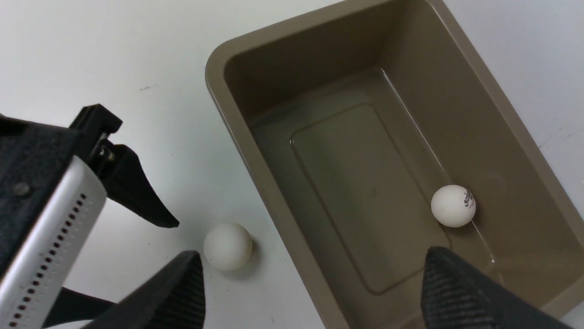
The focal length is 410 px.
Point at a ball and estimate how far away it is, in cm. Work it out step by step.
Position in the image: (453, 204)
Opposite edges: (453, 185), (453, 227)
Apparent size = 227 − 185 = 42 px
True size ≈ 3.9 cm
Distance from the camera = focal length × true size / apparent size = 410 × 3.9 / 42 = 38.1 cm
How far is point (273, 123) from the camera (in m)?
0.408
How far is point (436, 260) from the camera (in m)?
0.107
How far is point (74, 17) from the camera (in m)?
0.407
